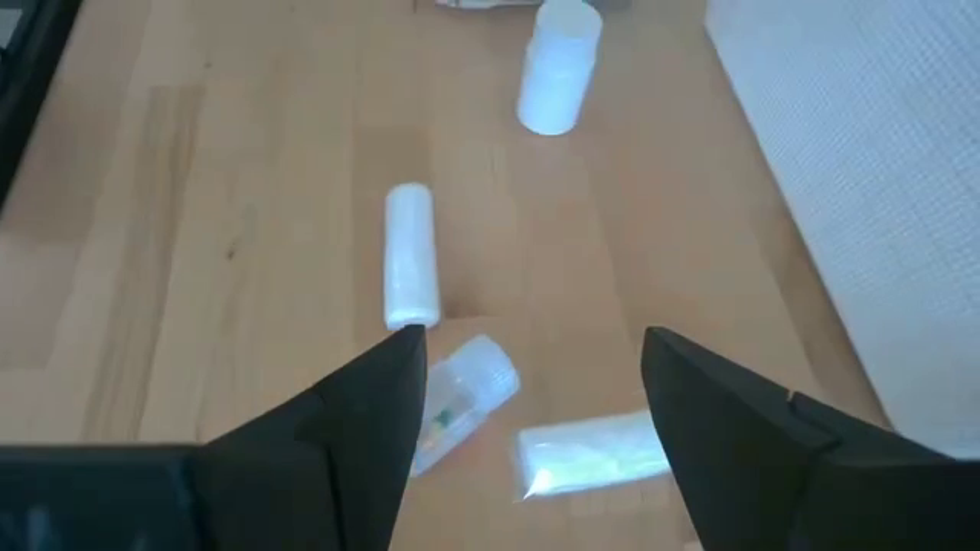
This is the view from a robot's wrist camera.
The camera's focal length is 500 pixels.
<question>Is 410 mm more than the distance from the fingertips to the small white bottle seen at (559, 60)? Yes or no?</question>
<answer>Yes</answer>
<question>Is 65 mm more than the distance from the fingertips to the small white roll seen at (409, 228)? Yes or no?</question>
<answer>No</answer>
